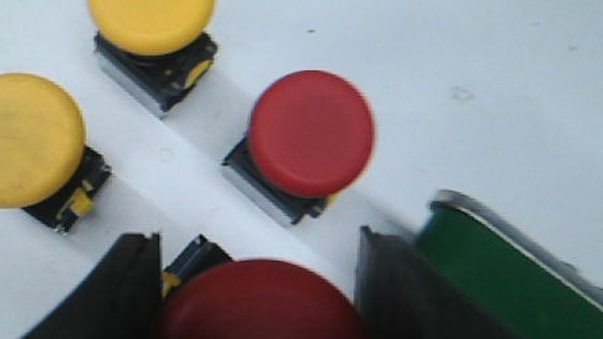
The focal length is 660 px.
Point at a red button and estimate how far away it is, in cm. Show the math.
Pixel: (313, 123)
Endpoints: (310, 70), (310, 196)
Apparent span = 196 − 70 = 126 px
True span ≈ 3.7 cm
Depth = focal length × true span ÷ apparent span = 660 × 3.7 ÷ 126 = 19.4 cm
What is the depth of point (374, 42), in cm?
28.5
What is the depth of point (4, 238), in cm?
24.7
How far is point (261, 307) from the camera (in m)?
0.103
